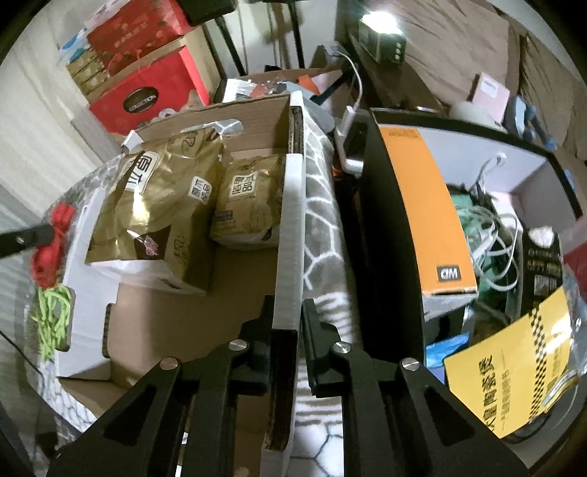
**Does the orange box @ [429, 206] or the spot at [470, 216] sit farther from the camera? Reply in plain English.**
Given the orange box @ [429, 206] and the spot at [470, 216], the farther one from the lens is the spot at [470, 216].

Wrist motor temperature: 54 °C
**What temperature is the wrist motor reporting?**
The wrist motor is reporting 54 °C.

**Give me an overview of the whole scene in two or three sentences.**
An open cardboard box with two shiny brown packages in it sits on a surface with a grey and white pattern, and a black gripper reaches in from the bottom. To the right is a black-rimmed bin holding an orange and white box, pale cables and a yellow item with a black checkered strip. Red boxes are stacked at the upper left, and a small lamp glows near the top.

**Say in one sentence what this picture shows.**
A black gripper reaches over an open cardboard box holding two shiny brown packages, next to a black-rimmed bin full of assorted items.

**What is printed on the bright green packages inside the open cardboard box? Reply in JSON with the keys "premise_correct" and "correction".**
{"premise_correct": false, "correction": "The packages inside the open cardboard box are shiny brown or gold, not bright green."}

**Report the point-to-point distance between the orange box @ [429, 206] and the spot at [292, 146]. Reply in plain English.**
The real-world distance between the orange box @ [429, 206] and the spot at [292, 146] is approximately 8.8 cm.

